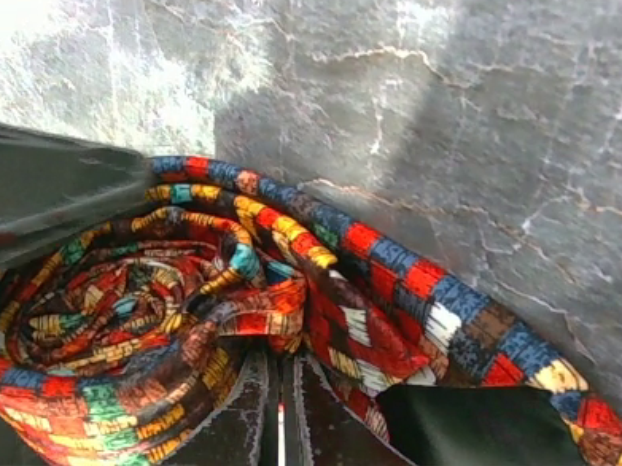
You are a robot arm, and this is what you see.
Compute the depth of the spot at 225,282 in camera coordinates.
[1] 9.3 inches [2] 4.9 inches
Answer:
[2]
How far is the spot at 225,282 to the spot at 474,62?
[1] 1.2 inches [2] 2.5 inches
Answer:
[2]
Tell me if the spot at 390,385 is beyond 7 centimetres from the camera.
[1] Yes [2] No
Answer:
[1]
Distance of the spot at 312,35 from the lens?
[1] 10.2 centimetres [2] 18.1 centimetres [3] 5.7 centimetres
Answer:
[1]
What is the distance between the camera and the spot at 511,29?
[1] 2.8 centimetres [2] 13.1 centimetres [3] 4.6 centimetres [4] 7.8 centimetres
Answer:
[4]
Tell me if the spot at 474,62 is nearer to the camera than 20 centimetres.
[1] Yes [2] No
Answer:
[1]
